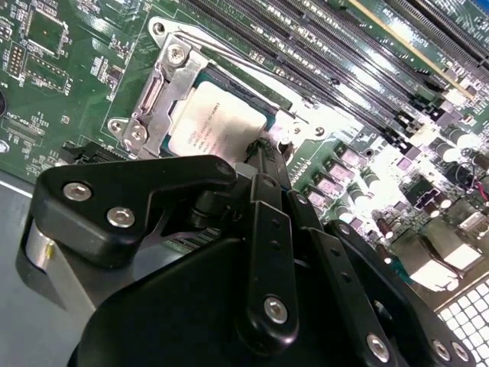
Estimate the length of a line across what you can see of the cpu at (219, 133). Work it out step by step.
Physical size ≈ 4.0 cm
Endpoints: (182, 108), (244, 151)
Apparent size = sqrt((244 - 182)^2 + (151 - 108)^2) = 75 px
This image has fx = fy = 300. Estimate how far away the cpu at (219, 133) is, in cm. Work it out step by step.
Distance = focal length * physical size / apparent size = 300 * 4.0 / 75 = 16.0 cm
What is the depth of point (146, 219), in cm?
7.7
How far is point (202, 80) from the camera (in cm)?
14.6
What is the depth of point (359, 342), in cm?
6.5
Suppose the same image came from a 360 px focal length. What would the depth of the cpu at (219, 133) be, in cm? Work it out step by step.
Distance = focal length * physical size / apparent size = 360 * 4.0 / 75 = 19.2 cm
